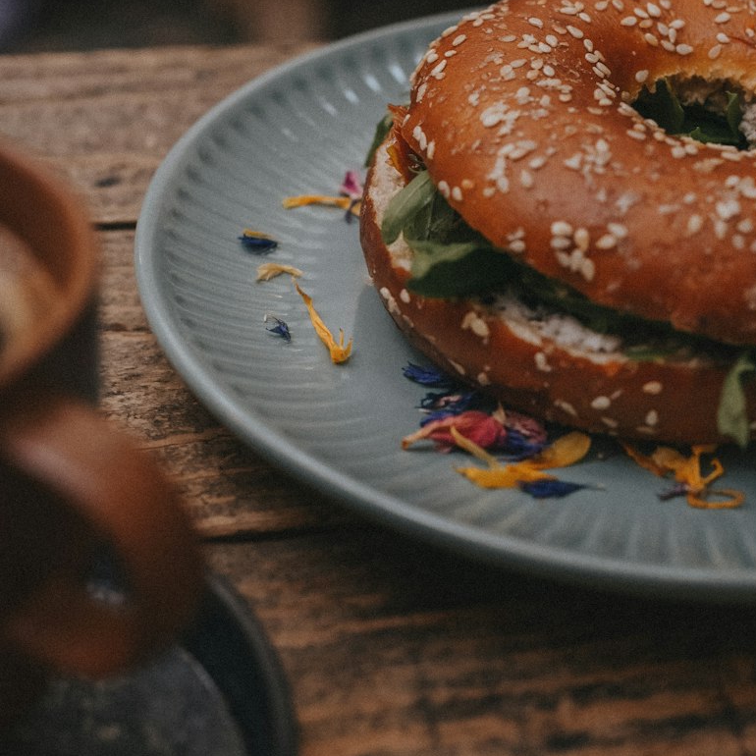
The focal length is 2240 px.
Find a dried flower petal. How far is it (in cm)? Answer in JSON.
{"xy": [690, 474], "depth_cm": 41.0}
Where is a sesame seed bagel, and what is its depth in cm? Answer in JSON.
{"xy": [600, 362], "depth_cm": 41.2}
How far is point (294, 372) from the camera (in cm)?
42.6
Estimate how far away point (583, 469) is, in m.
0.412
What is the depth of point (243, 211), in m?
0.469
